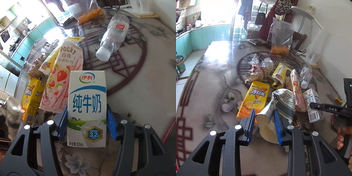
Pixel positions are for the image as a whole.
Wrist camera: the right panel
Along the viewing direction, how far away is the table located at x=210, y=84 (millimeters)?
261 mm
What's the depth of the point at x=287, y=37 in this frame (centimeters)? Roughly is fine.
52 cm
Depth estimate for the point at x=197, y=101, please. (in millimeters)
203 mm
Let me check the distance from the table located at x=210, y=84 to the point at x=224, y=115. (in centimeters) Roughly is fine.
14 cm
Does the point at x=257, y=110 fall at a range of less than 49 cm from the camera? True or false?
true
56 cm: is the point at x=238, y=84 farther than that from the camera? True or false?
false
